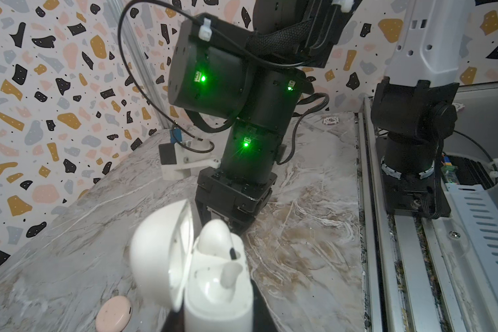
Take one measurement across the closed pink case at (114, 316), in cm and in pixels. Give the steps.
True size: about 4.6 cm
Endpoints: (100, 308), (127, 324)
Size in the image = sqrt((127 - 100)^2 + (324 - 308)^2) = 31 px
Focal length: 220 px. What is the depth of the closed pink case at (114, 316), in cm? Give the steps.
Distance = focal length * true size / size in the image = 220 * 4.6 / 31 = 32.6 cm
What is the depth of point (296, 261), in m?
0.32
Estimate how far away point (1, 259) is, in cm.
53.2
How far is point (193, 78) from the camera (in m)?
0.18
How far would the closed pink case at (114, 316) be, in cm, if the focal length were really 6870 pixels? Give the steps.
Distance = focal length * true size / size in the image = 6870 * 4.6 / 31 = 1019.4 cm
